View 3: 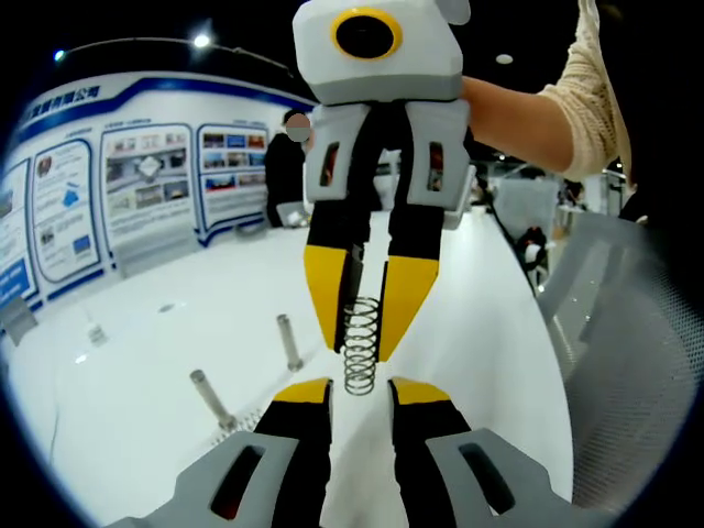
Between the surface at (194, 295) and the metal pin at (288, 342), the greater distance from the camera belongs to the surface at (194, 295).
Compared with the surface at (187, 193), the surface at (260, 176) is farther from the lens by 700 mm.
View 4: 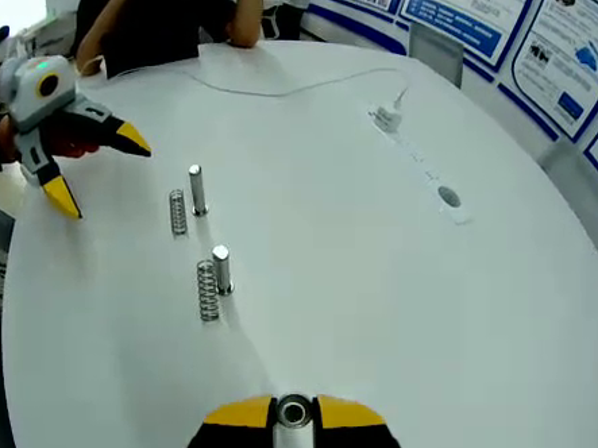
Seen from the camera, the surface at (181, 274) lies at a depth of 235 mm.
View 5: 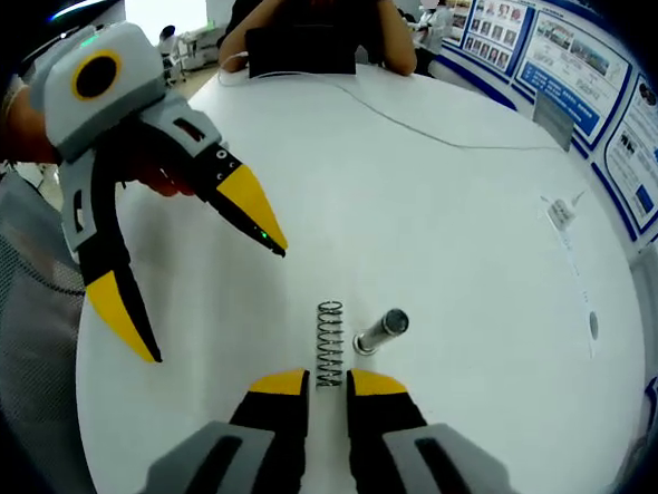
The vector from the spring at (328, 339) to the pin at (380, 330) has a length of 54 mm.
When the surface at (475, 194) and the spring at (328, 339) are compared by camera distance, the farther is the surface at (475, 194).
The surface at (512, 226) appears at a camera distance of 206 mm.
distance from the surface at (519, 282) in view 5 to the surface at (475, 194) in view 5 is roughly 109 mm
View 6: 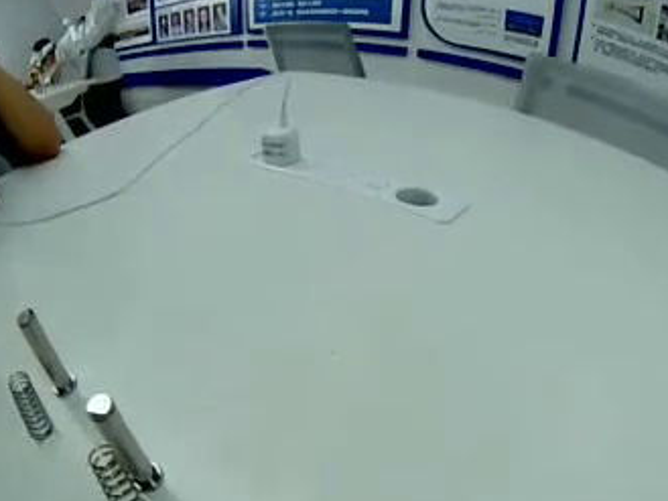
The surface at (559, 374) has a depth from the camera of 221 mm.
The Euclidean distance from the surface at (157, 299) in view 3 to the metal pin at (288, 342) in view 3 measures 428 mm.
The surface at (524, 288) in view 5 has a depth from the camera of 166 mm.
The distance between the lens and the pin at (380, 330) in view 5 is 93 mm.
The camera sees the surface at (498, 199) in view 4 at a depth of 421 mm.
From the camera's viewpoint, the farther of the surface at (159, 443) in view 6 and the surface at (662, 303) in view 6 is the surface at (662, 303) in view 6.
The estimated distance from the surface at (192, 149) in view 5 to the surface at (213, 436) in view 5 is 122 mm.
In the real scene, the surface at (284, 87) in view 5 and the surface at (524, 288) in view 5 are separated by 452 mm, point to point.
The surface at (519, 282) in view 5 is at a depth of 169 mm.
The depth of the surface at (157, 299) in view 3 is 383 mm.
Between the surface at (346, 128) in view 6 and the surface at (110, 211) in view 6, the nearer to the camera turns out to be the surface at (110, 211) in view 6.
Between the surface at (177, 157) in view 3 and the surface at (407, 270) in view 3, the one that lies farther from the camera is the surface at (177, 157) in view 3.
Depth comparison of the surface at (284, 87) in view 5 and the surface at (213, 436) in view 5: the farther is the surface at (284, 87) in view 5.
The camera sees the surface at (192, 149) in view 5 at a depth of 99 mm.
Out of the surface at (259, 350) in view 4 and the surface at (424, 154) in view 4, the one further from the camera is the surface at (424, 154) in view 4.
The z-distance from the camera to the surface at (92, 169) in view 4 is 300 mm.
